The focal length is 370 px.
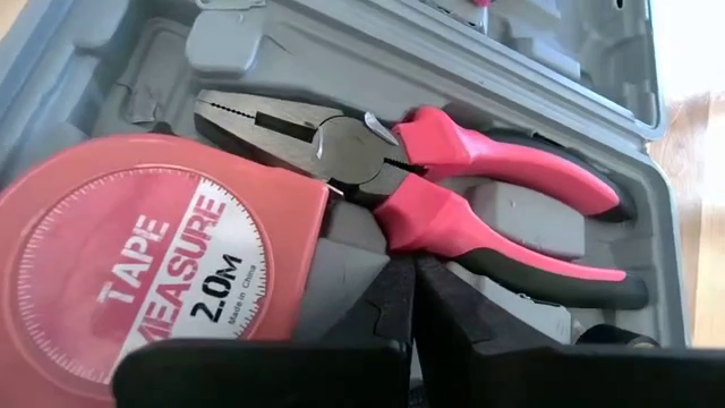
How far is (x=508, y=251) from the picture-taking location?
0.107 metres

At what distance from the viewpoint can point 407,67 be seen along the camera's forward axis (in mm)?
119

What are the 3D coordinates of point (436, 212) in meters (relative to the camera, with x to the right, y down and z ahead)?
(0.019, 0.001, 0.100)

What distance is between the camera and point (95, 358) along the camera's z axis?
0.066 metres

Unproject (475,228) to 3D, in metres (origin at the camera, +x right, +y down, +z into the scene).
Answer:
(0.031, 0.006, 0.103)

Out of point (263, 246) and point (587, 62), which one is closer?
point (263, 246)

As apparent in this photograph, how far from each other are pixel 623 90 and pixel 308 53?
15.0 centimetres

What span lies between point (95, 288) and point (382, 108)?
0.086 metres

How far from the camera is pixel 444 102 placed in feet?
0.407

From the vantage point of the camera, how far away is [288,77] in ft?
0.341

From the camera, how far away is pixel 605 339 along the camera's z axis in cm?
11.7

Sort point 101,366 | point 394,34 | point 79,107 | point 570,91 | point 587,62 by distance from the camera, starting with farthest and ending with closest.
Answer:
point 587,62 → point 570,91 → point 394,34 → point 79,107 → point 101,366

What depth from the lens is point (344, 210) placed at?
9.8 centimetres

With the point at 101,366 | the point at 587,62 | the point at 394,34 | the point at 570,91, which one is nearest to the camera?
the point at 101,366

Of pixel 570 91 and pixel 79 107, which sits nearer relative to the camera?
pixel 79 107

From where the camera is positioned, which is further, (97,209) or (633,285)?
(633,285)

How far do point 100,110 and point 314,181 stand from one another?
0.203 ft

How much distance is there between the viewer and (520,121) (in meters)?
0.132

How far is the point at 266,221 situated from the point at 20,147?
5.6 cm

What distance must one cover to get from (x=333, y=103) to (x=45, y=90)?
69 mm

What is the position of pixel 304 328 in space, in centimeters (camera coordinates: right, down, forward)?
(-1.4, 2.7, 8.4)

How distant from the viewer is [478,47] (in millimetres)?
128

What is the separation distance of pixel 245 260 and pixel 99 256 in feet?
0.090
